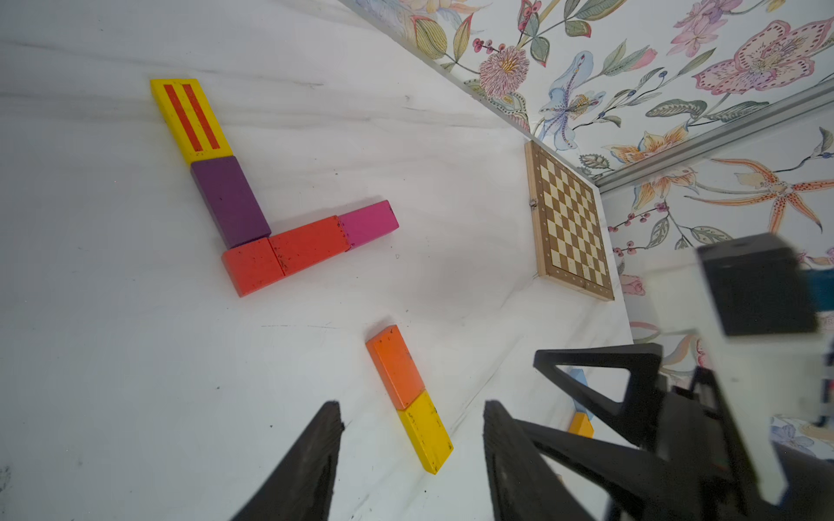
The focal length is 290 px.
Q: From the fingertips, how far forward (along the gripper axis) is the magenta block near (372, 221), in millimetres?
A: ~193 mm
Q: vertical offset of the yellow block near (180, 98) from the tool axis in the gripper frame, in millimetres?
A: Up by 87 mm
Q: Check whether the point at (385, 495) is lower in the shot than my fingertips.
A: Yep
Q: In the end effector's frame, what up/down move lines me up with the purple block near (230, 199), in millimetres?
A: Up by 27 mm
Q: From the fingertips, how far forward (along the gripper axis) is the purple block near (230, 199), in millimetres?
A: ~136 mm
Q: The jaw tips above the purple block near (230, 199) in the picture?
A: Nope
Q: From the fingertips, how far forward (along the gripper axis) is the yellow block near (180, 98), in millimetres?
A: ~163 mm
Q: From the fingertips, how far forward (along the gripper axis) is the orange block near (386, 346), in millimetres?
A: ~126 mm
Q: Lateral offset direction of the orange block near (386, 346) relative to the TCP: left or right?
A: Left
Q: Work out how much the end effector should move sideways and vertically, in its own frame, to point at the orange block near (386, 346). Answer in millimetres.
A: Left by 23 mm and down by 89 mm
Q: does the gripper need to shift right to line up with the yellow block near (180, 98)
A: Nope
